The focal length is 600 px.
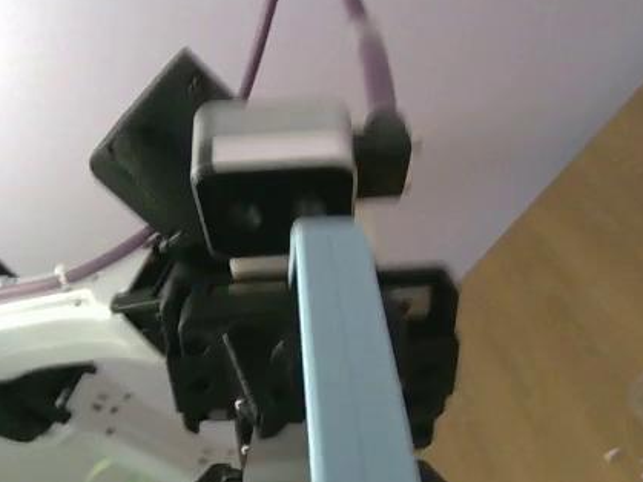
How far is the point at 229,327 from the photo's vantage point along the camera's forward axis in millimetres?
186

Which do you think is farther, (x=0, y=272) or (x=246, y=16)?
(x=246, y=16)

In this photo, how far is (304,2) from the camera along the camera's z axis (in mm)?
681

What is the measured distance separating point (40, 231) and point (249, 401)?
2.318 ft

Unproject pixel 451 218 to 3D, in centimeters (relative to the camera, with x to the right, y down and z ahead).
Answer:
(17.1, -2.8, 79.2)

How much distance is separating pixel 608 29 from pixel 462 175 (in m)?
0.227

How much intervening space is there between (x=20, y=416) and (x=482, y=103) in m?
0.592

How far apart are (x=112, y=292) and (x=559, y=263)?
446 millimetres

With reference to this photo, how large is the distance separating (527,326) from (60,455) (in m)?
0.786

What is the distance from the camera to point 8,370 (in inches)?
17.11

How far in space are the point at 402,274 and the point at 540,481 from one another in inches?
13.62

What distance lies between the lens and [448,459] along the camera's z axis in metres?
0.576

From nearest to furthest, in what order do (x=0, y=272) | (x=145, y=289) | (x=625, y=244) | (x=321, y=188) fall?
(x=321, y=188) → (x=145, y=289) → (x=0, y=272) → (x=625, y=244)

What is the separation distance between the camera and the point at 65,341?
38.6cm

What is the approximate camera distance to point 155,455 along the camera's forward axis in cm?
51.2

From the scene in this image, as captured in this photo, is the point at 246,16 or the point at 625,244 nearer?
the point at 625,244

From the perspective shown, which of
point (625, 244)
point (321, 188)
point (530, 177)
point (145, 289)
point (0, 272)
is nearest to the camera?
point (321, 188)

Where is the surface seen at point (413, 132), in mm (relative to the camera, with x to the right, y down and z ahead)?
(112, -131, 745)

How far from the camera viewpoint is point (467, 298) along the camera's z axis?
2.365 ft

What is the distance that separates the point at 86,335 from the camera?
37.2cm

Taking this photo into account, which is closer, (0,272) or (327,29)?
(0,272)

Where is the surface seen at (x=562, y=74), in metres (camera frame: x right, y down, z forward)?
(0.283, -0.194, 0.720)

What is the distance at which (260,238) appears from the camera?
17.6 cm
